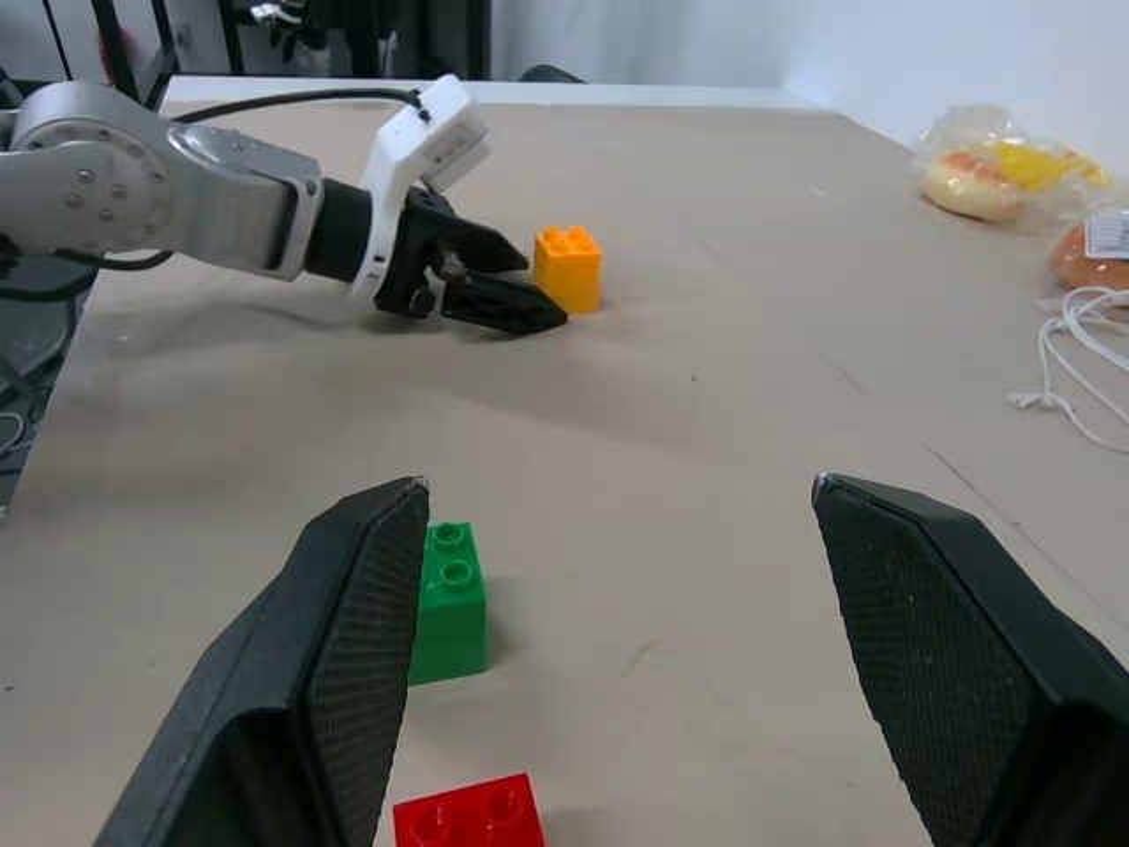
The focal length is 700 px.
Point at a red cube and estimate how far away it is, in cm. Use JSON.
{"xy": [487, 812], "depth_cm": 15.0}
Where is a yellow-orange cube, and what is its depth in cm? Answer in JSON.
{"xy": [567, 254], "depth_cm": 38.9}
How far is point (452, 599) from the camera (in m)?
0.201
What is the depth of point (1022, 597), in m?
0.067
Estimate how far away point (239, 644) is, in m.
0.064
